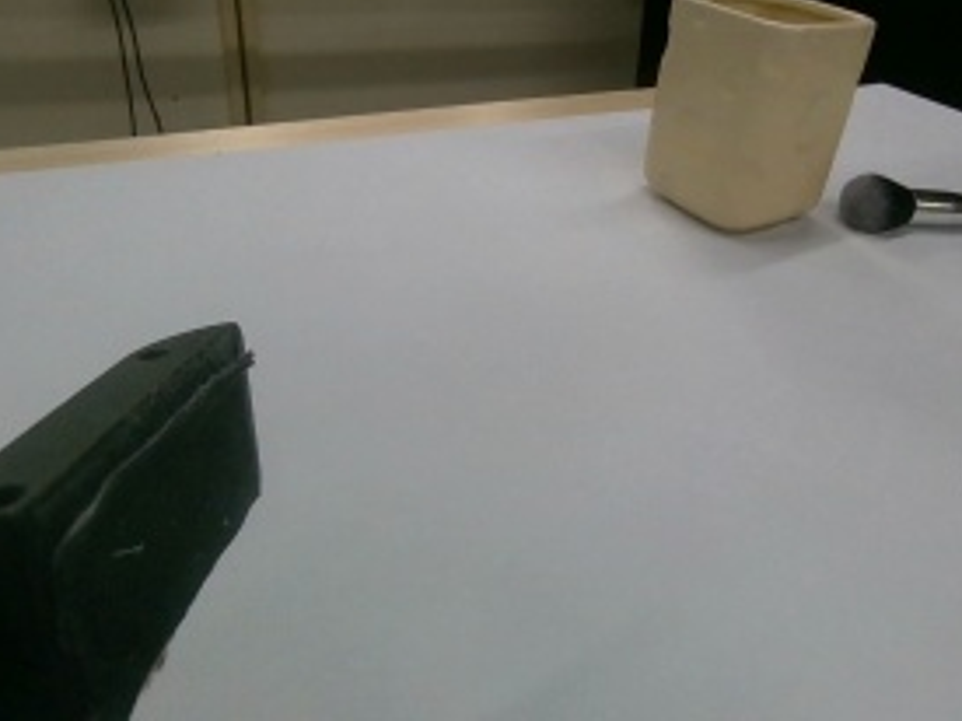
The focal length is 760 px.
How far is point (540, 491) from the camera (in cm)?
23.3
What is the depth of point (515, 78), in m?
1.80
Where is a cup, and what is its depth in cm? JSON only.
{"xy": [767, 47], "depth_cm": 34.3}
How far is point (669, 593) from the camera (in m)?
0.21
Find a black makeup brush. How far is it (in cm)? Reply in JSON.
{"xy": [883, 204], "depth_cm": 41.1}
